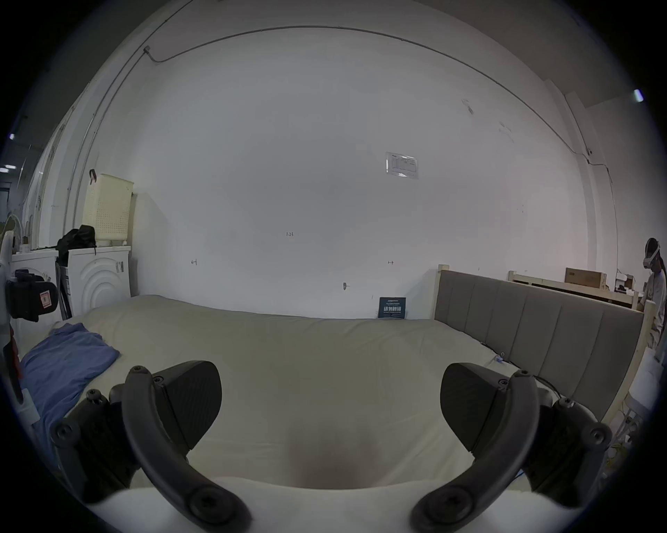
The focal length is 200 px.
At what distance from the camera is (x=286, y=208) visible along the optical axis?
3.564 ft

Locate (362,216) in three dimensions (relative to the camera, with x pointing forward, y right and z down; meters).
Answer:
(1.125, 0.167, -0.299)

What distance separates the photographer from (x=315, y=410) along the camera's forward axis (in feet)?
1.26

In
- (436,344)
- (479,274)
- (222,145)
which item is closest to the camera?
(436,344)

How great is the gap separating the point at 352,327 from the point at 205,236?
102.1 centimetres

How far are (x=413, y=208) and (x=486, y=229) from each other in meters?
0.66

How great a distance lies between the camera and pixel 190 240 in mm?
1054

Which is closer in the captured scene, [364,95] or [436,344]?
[436,344]

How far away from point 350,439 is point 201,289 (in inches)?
47.08

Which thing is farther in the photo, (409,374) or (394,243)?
(394,243)

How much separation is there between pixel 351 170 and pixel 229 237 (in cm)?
83.0

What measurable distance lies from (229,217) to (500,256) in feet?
6.53

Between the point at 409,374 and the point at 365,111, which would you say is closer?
the point at 409,374

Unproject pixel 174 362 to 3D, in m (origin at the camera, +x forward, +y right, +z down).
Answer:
(0.436, -0.494, 0.299)

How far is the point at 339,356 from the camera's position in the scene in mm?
658

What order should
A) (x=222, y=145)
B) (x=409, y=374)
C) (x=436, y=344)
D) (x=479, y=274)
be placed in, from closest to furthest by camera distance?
1. (x=409, y=374)
2. (x=436, y=344)
3. (x=222, y=145)
4. (x=479, y=274)

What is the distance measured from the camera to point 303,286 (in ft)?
3.70

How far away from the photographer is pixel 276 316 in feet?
3.38

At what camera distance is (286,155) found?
105.7 centimetres

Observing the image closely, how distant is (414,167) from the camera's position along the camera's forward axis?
112.5cm

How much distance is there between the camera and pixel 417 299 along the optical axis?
1187 millimetres

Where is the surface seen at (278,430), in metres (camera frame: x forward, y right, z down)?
(0.309, -0.116, 0.340)

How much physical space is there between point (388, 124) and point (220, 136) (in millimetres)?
1149
